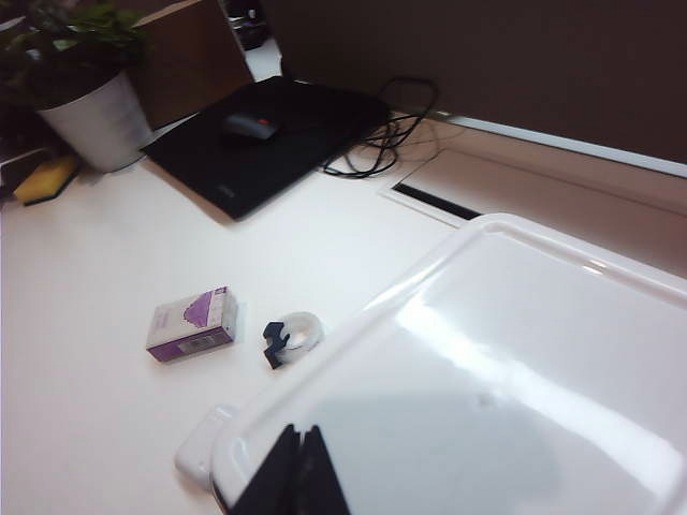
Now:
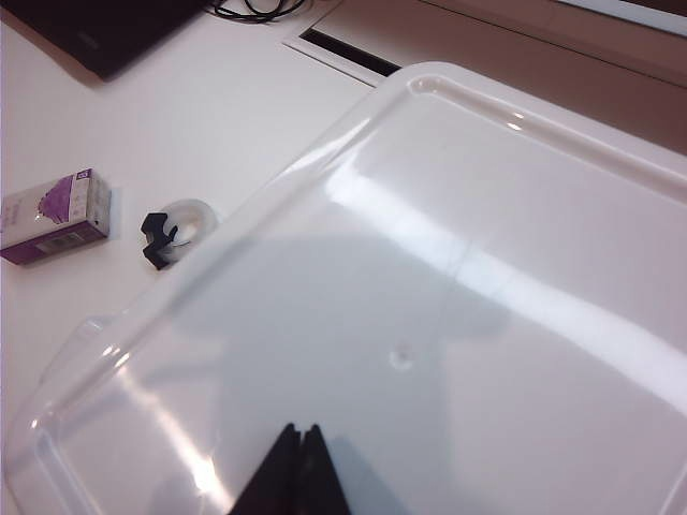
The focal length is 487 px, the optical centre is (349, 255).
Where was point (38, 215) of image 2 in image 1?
[183, 321]
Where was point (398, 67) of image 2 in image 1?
[476, 213]
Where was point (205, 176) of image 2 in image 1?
[314, 294]
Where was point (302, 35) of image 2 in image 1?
[393, 188]
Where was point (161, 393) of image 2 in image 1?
hidden
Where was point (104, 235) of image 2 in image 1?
[231, 339]
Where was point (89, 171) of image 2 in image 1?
[225, 288]
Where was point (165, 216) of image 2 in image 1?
[282, 324]
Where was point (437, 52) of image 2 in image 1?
[508, 200]
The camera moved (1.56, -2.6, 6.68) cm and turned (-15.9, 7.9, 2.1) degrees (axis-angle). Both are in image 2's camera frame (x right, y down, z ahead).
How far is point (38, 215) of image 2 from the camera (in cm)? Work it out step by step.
In image 1: (183, 321)
Lens distortion: small
Corrected for the turn = (183, 321) rotated by (15.9, -7.9, -2.1) degrees = (104, 192)
Parallax in x = 104 - 38 = 66 px
Pixels from centre = 104 - 349 = -245 px
Depth = (focal length × move right - pixels from centre × move ahead) / parallax = (487 × 1.56 - (-245) × 6.68) / 66 = (759.72 - (-1636.6)) / 66 = 2396.32 / 66 = 36.3 cm
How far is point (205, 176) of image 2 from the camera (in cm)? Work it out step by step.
In image 1: (314, 294)
Lens distortion: small
Corrected for the turn = (314, 294) rotated by (15.9, -7.9, -2.1) degrees = (243, 159)
Parallax in x = 243 - 205 = 38 px
Pixels from centre = 243 - 349 = -106 px
Depth = (focal length × move right - pixels from centre × move ahead) / parallax = (487 × 1.56 - (-106) × 6.68) / 38 = (759.72 - (-708.08)) / 38 = 1467.8 / 38 = 38.6 cm
